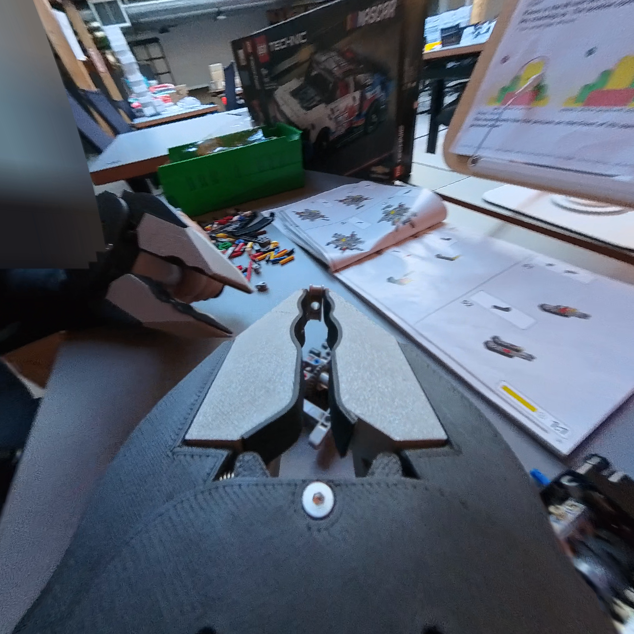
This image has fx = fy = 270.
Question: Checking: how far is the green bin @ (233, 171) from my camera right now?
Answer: 529 mm, roughly.

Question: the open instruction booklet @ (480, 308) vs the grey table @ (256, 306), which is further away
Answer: I think the grey table.

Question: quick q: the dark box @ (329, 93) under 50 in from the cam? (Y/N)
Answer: Y

